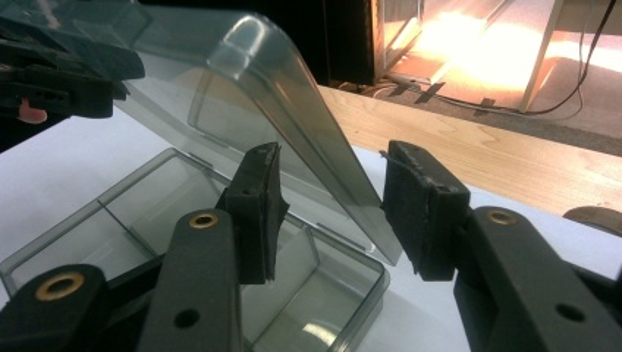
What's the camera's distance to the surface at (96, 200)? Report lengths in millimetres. About 223 millimetres from the camera.
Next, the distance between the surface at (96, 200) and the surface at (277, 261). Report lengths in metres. That's roughly 0.148 metres.
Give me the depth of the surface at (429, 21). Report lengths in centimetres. The surface at (429, 21) sits about 197.3 centimetres away.
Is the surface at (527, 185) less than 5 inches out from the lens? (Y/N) N
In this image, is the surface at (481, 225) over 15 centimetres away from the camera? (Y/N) N
